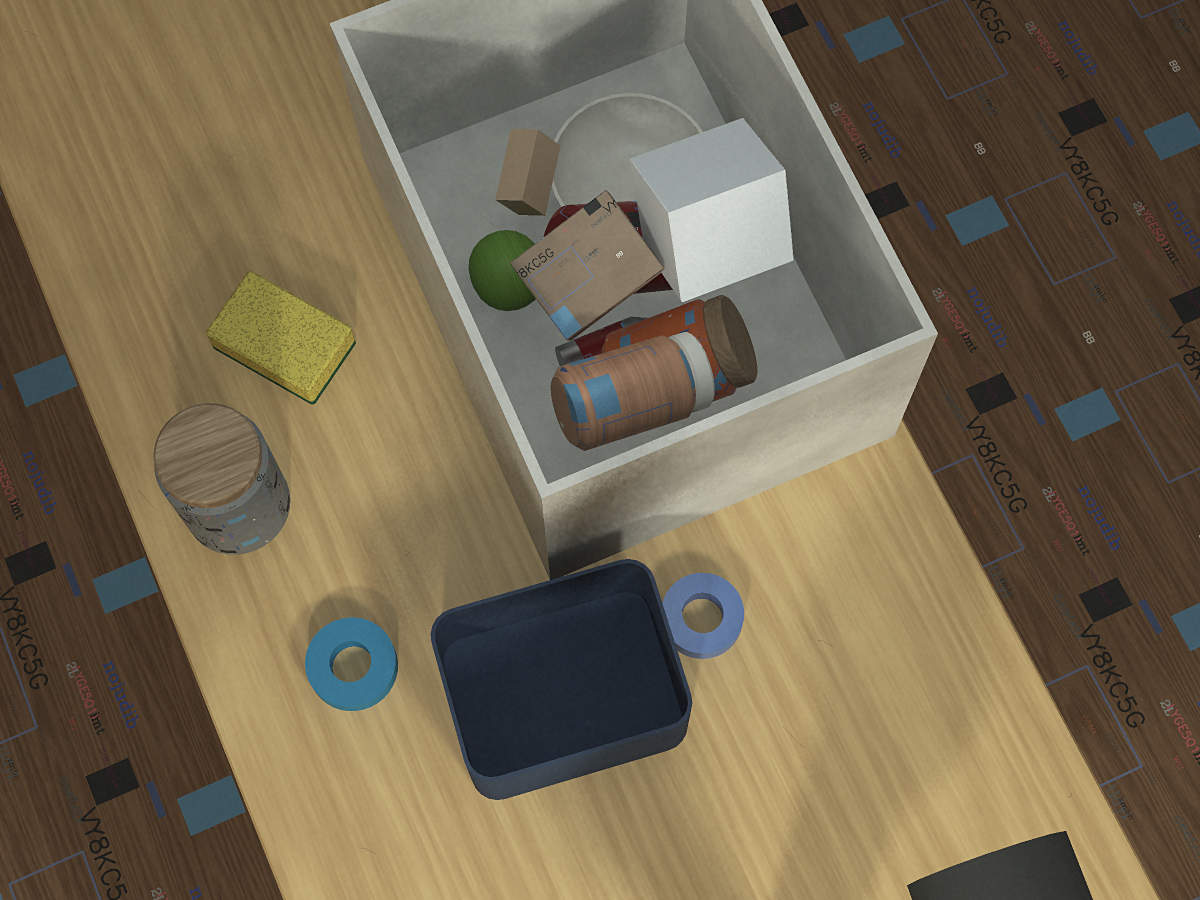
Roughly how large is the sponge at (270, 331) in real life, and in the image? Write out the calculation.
Real span ≈ 10.4 cm
Endpoints: (225, 305), (337, 369)
Span in pixels = sqrt((337 - 225)^2 + (369 - 305)^2) = 129 px
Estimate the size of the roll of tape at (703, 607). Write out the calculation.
Real span ≈ 6.5 cm
Endpoints: (693, 574), (718, 654)
Span in pixels = sqrt((718 - 693)^2 + (654 - 574)^2) = 84 px
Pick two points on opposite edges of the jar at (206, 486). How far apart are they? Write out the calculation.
Real span ≈ 8.1 cm
Endpoints: (171, 504), (271, 454)
Span in pixels = sqrt((271 - 171)^2 + (504 - 454)^2) = 112 px
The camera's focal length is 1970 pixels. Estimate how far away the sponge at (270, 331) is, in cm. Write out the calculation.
Depth = focal length * real span / span in pixels = 1970 * 10.4 / 129 = 158.8 cm
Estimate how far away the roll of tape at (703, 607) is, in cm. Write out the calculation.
Depth = focal length * real span / span in pixels = 1970 * 6.5 / 84 = 152.4 cm
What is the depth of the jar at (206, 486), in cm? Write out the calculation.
Depth = focal length * real span / span in pixels = 1970 * 8.1 / 112 = 142.5 cm
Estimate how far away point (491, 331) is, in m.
1.609
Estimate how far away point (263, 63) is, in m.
1.692
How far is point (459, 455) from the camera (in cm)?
157.8
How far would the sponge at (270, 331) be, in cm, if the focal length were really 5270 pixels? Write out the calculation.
Depth = focal length * real span / span in pixels = 5270 * 10.4 / 129 = 424.9 cm
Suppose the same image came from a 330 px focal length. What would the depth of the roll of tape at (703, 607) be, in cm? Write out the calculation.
Depth = focal length * real span / span in pixels = 330 * 6.5 / 84 = 25.5 cm
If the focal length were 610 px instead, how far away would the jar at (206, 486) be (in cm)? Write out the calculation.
Depth = focal length * real span / span in pixels = 610 * 8.1 / 112 = 44.1 cm
